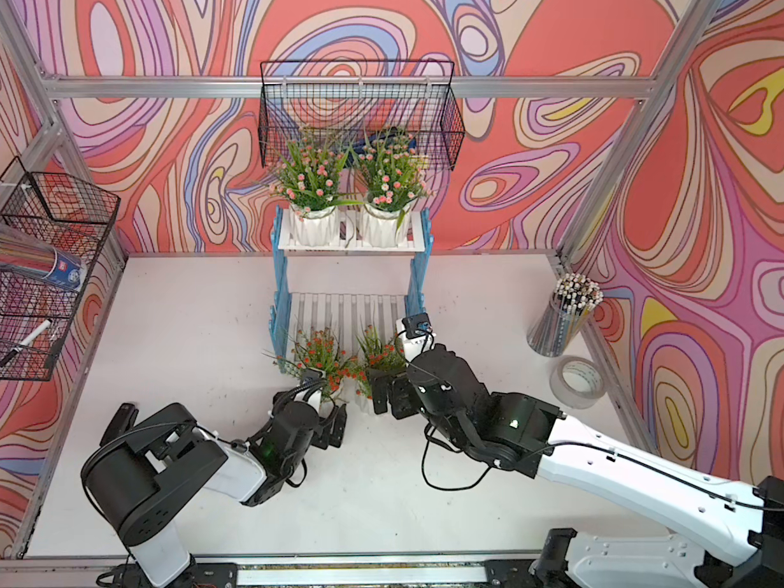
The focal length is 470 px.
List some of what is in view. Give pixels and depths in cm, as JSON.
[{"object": "pencil holder with pencils", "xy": [574, 298], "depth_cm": 90.2}, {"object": "white pen in basket", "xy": [14, 352], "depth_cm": 72.3}, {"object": "blue capped clear tube", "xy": [16, 251], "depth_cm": 69.0}]
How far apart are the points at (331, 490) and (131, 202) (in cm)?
80.9
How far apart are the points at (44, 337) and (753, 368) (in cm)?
112.8
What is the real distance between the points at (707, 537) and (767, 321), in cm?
45.7
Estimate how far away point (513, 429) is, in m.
0.513
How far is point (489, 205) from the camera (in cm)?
116.1
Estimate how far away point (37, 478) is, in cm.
90.7
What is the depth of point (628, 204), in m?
1.038
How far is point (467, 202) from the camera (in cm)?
115.3
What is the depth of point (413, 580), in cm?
76.1
